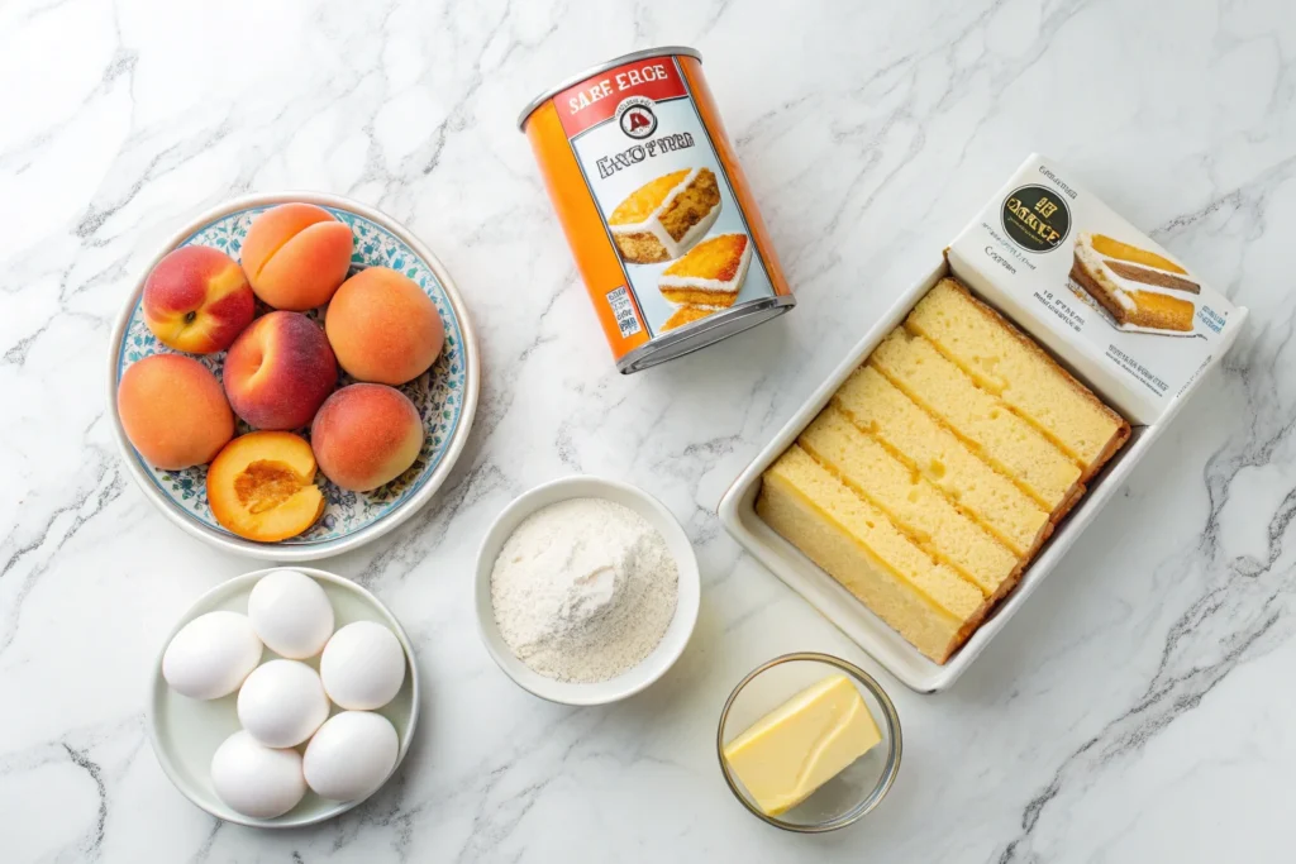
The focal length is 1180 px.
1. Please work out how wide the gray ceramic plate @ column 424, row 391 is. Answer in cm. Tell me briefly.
Roughly 22.4 cm.
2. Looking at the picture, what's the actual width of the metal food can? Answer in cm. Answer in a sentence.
It's about 10.4 cm across.
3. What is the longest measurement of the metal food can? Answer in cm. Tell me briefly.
Looks like 16.6 cm.
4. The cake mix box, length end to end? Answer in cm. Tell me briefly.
Estimated 15.4 cm.
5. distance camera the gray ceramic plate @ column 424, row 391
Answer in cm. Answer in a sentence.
Its depth is about 73.4 cm.
